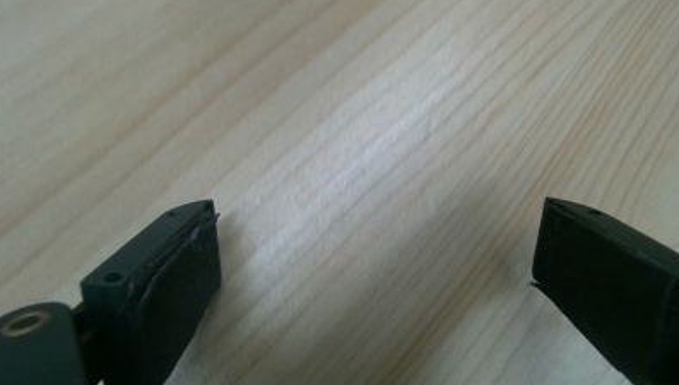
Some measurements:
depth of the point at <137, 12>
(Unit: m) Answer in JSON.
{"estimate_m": 0.12}
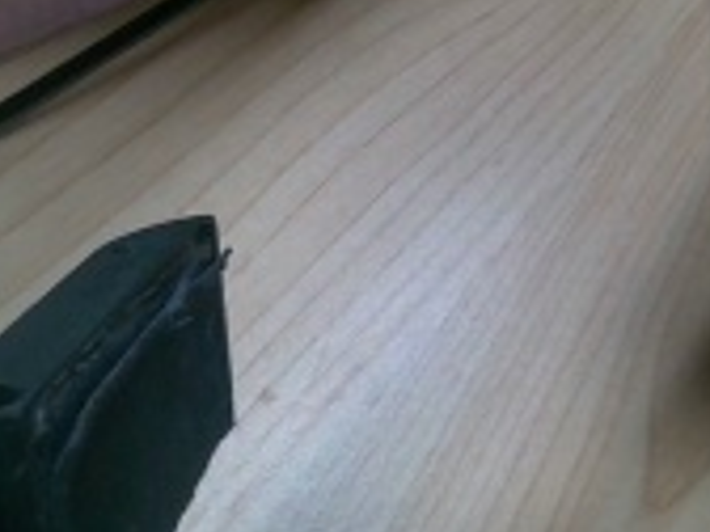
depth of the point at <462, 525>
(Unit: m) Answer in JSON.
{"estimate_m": 0.15}
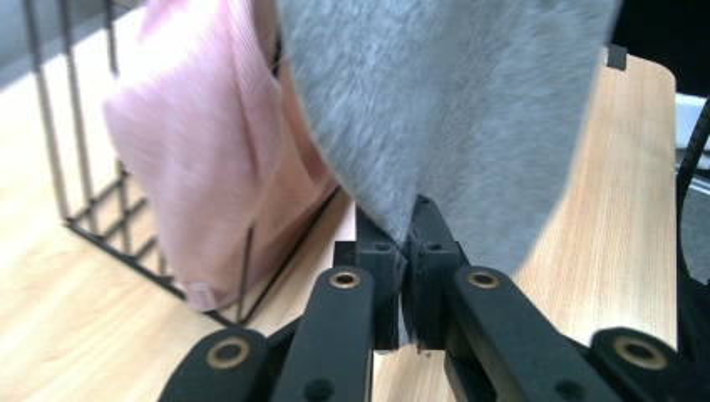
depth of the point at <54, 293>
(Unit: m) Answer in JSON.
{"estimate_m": 0.24}
